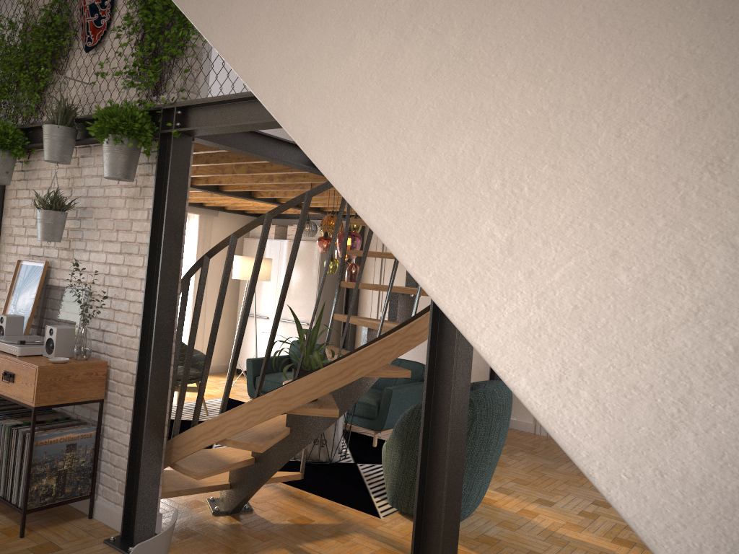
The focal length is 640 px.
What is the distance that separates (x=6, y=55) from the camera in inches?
192

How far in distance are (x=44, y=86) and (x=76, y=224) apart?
1.21 m

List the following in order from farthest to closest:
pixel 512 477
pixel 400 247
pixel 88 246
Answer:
1. pixel 512 477
2. pixel 88 246
3. pixel 400 247

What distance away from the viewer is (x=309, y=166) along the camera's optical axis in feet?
15.0

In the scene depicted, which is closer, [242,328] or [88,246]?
[242,328]

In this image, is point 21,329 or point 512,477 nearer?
point 21,329

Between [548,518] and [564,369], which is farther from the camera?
[548,518]

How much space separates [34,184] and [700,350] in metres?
5.14

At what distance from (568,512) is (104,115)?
417 cm

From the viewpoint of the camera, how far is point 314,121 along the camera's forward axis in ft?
1.94

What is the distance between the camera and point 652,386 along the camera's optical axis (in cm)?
40

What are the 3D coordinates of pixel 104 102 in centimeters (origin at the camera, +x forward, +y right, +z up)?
(426, -177, 98)

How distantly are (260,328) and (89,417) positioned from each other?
4.99 meters

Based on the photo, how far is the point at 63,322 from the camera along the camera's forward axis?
169 inches

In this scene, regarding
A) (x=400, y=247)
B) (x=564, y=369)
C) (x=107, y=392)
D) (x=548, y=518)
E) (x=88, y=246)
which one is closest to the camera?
(x=564, y=369)

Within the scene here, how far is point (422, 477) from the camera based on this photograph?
254 centimetres

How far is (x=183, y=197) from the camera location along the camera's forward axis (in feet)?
12.2

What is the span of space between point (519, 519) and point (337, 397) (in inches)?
66.9

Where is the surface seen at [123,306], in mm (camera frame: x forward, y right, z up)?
(3946, -1517, -348)

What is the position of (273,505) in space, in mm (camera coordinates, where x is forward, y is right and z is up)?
(4383, -656, -1752)

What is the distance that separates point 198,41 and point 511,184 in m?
3.80

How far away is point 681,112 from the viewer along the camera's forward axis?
0.40 m

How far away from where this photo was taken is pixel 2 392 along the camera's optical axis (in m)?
3.83
